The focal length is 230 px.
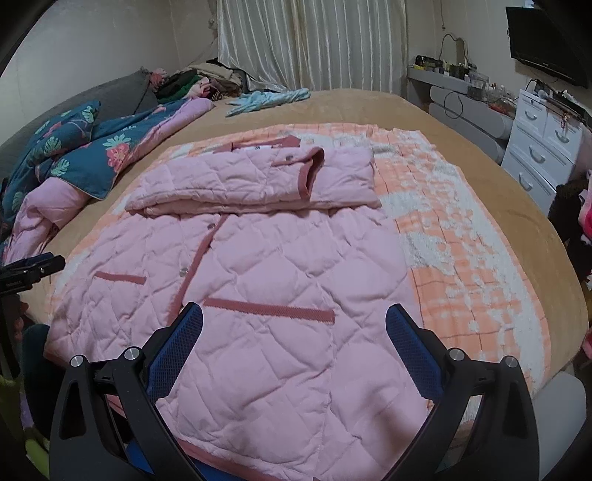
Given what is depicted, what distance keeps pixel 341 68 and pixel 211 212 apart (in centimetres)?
264.5

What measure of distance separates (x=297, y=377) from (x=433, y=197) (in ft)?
1.258

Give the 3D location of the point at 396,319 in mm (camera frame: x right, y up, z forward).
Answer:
(50, -38, 99)

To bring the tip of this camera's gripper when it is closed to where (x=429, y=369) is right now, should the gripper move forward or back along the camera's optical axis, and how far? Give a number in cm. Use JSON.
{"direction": "back", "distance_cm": 6.6}

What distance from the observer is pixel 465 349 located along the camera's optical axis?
0.177 meters

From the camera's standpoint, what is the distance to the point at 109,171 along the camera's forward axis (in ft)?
2.006

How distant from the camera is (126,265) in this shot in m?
0.277

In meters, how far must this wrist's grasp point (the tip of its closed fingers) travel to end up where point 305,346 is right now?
0.079

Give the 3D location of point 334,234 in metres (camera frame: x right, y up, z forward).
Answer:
(0.052, 0.012, 0.293)

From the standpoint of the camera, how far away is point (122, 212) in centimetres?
47.1

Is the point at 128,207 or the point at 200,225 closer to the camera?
the point at 200,225

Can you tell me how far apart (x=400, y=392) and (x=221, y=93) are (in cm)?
249.8

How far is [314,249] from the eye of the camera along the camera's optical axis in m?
0.273

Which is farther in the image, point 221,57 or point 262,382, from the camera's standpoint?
point 221,57

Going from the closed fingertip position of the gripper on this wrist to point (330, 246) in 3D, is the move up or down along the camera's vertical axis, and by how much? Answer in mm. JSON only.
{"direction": "up", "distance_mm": 32}

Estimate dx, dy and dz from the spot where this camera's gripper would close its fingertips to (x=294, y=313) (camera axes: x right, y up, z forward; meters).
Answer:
(-0.001, -0.030, 0.080)

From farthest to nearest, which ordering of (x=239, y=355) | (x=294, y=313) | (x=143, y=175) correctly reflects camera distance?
(x=143, y=175) → (x=294, y=313) → (x=239, y=355)

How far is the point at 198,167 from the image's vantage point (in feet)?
1.297

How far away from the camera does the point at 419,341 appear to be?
2.98 inches

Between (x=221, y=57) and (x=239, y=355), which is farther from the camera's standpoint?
(x=221, y=57)

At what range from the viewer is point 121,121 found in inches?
32.88

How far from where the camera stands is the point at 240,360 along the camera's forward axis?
18.0 centimetres

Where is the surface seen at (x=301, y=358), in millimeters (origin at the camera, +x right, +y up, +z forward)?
(6, -100, 179)

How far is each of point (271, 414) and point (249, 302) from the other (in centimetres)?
11.4

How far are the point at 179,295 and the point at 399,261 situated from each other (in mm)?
259

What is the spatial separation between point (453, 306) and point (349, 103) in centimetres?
111.5

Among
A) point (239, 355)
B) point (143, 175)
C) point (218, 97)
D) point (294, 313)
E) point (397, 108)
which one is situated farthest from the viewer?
point (218, 97)
